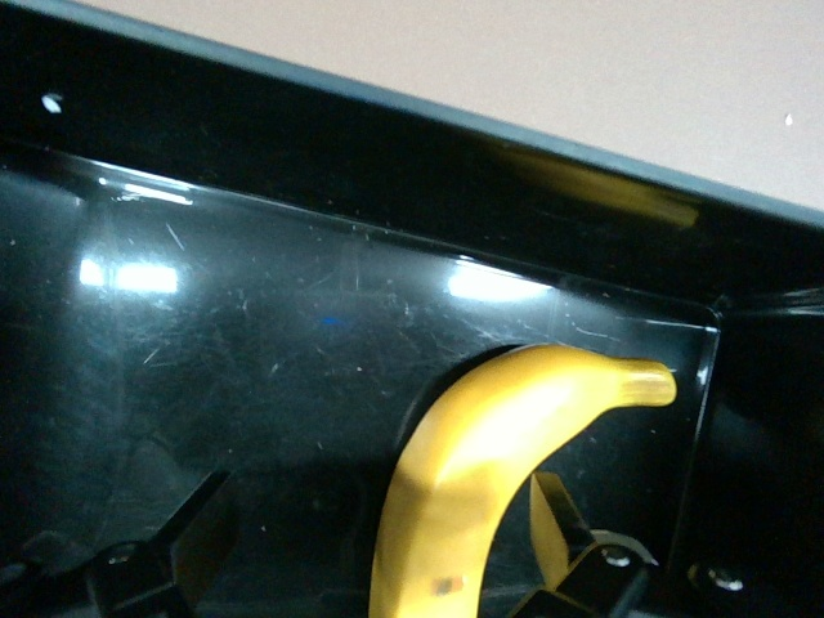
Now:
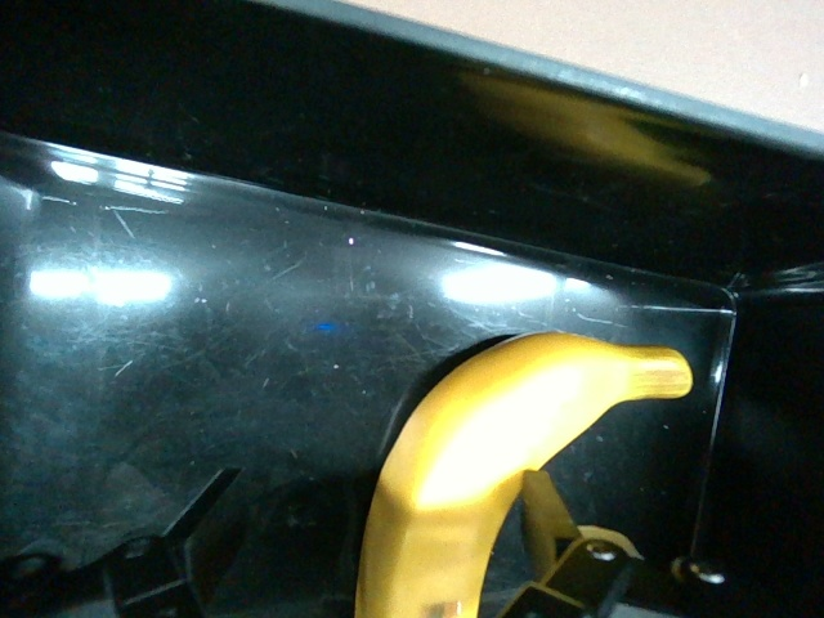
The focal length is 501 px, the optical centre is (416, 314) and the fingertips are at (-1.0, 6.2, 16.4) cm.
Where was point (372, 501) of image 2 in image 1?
[388, 492]
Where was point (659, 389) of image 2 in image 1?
[647, 398]
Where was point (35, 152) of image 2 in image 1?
[84, 169]
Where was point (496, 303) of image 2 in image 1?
[503, 316]
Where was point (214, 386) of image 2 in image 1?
[250, 384]
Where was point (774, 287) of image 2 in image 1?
[754, 309]
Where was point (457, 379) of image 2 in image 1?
[467, 384]
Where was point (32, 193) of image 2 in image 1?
[85, 205]
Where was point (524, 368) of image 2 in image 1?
[528, 378]
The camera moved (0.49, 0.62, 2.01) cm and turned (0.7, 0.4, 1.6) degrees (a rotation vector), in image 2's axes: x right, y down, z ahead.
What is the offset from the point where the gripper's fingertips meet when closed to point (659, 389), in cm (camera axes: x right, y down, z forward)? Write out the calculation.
Same point in image 1: (647, 398)
Lens distortion: small
With the camera's turn undone = (647, 398) rotated by (-0.7, -0.4, -1.6) degrees = (646, 398)
Shift in x = 646 - 659 = -13 px
Pixels from centre = 646 - 416 = 230 px
Depth = (focal length * move right - pixels from centre * move ahead) / shift = (501 * 0.49 - 230 * 2.01) / (-13) = (245.49 - 462.3) / (-13) = -216.81 / (-13) = 16.7 cm
Right of the camera = (x - centre x) * depth / focal length = (659 - 416) * 16.7 / 501 = 8.1 cm
Down from the camera = (y - centre y) * depth / focal length = (389 - 314) * 16.7 / 501 = 2.5 cm
From the fingertips = (right, down, depth) - fingertips = (8.1, 2.5, 16.7) - (-1.0, 6.2, 16.4) = (9.1, -3.7, 0.3) cm
Would closing now pinch that exact spot? no
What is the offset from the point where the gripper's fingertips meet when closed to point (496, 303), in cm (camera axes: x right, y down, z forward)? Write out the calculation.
Same point in image 1: (503, 316)
Lens distortion: small
With the camera's turn undone = (503, 316) rotated by (-0.7, -0.4, -1.6) degrees = (500, 320)
Shift in y = 320 - 303 = 17 px
Pixels from centre = 320 - 314 = 6 px
Depth = (focal length * move down - pixels from centre * move ahead) / shift = (501 * 0.62 - 6 * 2.01) / 17 = (310.62 - 12.06) / 17 = 298.56 / 17 = 17.6 cm
Right of the camera = (x - centre x) * depth / focal length = (496 - 416) * 17.6 / 501 = 2.8 cm
Down from the camera = (y - centre y) * depth / focal length = (303 - 314) * 17.6 / 501 = -0.4 cm
From the fingertips = (right, down, depth) - fingertips = (2.8, -0.4, 17.6) - (-1.0, 6.2, 16.4) = (3.8, -6.6, 1.2) cm
Would closing now pinch that exact spot? no
